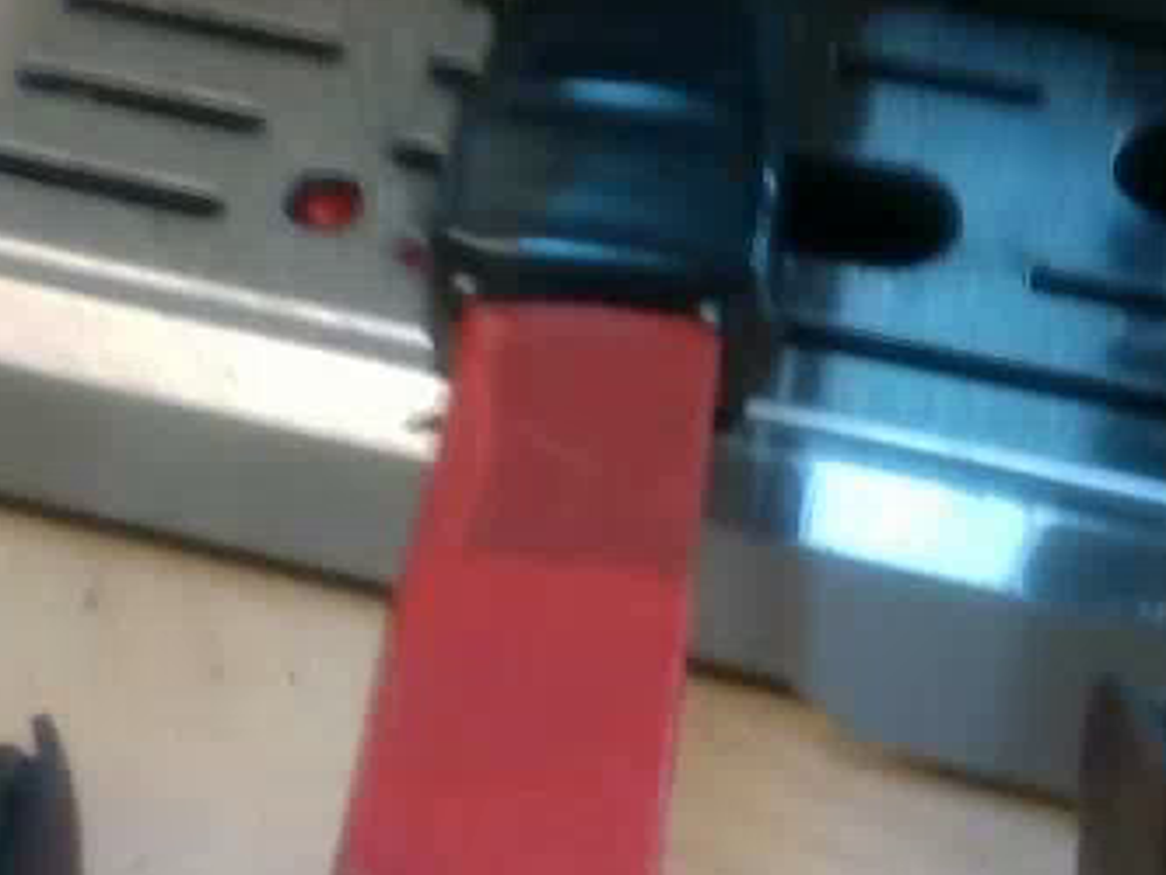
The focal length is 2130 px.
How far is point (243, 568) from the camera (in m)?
0.321
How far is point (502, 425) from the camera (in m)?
0.155
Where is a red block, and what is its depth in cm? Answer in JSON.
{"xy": [512, 789], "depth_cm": 13.8}
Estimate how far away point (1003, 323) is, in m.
0.274
